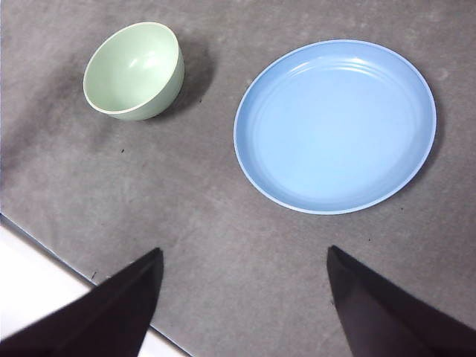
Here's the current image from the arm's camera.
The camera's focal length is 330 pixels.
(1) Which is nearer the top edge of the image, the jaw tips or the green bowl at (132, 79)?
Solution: the green bowl at (132, 79)
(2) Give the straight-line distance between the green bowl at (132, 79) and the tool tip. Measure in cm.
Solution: 42 centimetres
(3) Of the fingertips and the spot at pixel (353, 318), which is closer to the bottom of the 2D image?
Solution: the spot at pixel (353, 318)
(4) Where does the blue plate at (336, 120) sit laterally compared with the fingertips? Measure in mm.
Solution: right: 100 millimetres
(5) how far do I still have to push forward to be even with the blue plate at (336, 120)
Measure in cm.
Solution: 26 centimetres
